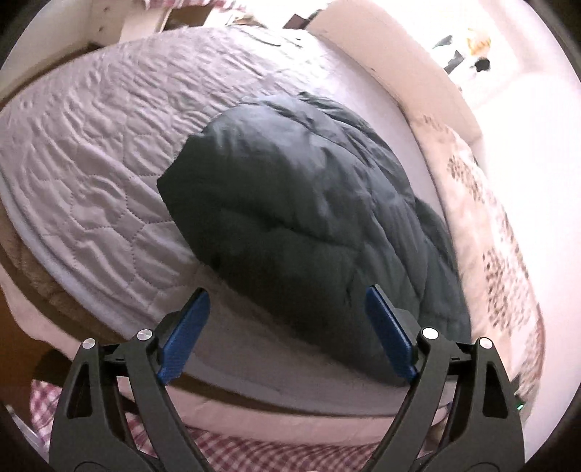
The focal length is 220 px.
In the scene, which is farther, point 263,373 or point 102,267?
point 263,373

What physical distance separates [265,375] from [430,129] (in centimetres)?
165.1

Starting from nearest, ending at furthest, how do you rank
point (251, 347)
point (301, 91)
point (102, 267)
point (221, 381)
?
point (102, 267), point (221, 381), point (251, 347), point (301, 91)

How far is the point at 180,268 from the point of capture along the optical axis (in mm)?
142

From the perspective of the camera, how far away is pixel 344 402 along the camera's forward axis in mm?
168

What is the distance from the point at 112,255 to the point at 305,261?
0.13m

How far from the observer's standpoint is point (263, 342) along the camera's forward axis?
0.16 metres

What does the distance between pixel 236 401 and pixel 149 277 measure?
0.11 m

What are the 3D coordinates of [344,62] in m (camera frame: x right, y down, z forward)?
(0.350, -1.084, 1.080)

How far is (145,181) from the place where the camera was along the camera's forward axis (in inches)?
5.75

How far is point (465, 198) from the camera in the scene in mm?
760

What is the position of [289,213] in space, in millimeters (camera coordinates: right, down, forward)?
(0, -11, 128)

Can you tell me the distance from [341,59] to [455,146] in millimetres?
929

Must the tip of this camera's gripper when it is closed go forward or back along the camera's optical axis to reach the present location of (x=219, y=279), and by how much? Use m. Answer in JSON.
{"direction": "forward", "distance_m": 0.027}

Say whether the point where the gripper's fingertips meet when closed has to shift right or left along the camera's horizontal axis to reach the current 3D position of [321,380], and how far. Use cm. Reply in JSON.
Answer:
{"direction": "right", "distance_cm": 2.9}

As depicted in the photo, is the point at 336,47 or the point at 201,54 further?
the point at 336,47

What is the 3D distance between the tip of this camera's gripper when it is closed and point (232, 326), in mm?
55

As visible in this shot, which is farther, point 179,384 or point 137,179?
point 137,179

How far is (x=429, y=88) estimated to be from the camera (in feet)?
4.36

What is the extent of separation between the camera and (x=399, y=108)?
1.51 meters

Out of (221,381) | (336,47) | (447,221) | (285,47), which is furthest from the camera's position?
(336,47)

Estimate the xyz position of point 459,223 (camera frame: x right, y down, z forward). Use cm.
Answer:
(65.2, -3.9, 67.0)

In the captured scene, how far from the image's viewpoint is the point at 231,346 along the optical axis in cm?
14.1

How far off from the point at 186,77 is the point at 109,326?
302mm

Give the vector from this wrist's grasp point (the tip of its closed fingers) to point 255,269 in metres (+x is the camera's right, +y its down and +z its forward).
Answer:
(-0.020, -0.012, 0.003)

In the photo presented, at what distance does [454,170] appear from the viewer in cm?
89.3

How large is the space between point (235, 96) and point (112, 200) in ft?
0.74
